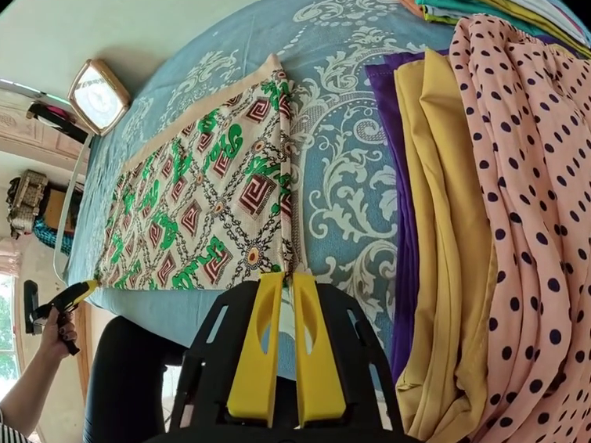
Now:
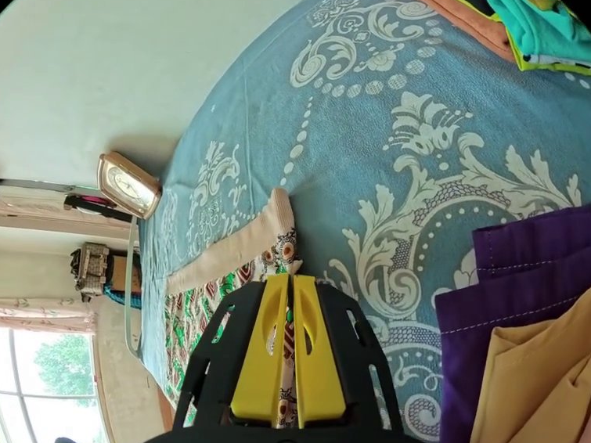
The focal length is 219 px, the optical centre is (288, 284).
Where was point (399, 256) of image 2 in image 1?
[346, 71]
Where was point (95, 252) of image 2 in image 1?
[34, 181]
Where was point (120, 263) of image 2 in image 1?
[56, 198]
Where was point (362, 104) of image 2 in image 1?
[338, 29]
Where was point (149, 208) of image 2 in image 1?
[110, 124]
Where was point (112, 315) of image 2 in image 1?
[37, 259]
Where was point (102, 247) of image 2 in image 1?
[42, 177]
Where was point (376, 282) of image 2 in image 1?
[332, 81]
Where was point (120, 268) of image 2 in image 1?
[56, 203]
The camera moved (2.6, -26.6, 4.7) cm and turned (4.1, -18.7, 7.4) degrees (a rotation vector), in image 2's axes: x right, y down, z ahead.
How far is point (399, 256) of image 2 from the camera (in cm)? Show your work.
Match in image 1: (346, 71)
Lens distortion: too large to triangulate
Depth: about 15.3 cm
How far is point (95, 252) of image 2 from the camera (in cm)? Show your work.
Match in image 1: (34, 181)
Lens distortion: too large to triangulate
Depth: about 197.8 cm
